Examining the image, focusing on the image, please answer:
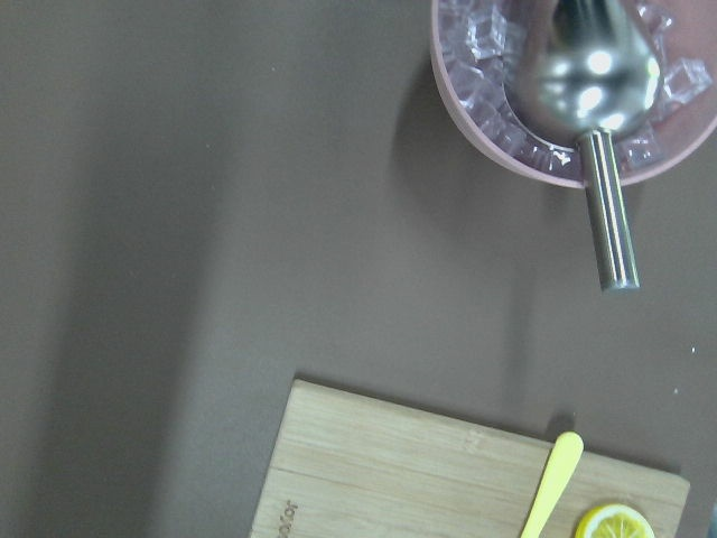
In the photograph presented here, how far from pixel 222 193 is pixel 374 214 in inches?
4.52

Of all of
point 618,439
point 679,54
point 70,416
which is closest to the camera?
point 679,54

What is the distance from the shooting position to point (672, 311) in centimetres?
42.3

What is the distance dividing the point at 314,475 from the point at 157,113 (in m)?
0.293

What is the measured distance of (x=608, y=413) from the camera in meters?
0.422

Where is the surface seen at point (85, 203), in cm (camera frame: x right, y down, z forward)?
(-19.9, -4.6, 37.5)

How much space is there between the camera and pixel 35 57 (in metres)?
0.367

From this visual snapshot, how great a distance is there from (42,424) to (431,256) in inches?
12.42

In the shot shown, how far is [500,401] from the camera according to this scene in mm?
412

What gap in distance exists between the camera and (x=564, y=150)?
32.2cm

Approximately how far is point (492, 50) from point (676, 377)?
302 mm

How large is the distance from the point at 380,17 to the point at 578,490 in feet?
1.314

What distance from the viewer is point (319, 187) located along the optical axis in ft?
1.282

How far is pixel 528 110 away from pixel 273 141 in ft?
0.592

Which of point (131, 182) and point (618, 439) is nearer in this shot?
point (131, 182)

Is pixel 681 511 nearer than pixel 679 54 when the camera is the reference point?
No

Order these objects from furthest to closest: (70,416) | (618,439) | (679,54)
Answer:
(618,439) > (70,416) > (679,54)

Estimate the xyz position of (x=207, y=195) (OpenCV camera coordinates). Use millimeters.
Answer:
(-112, -53, 383)

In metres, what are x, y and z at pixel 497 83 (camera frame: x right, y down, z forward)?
(0.089, -0.119, 0.334)

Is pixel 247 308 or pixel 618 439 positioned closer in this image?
pixel 247 308

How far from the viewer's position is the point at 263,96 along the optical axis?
38.4 centimetres

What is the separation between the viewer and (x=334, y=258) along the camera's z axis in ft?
1.294

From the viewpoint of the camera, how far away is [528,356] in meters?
0.413
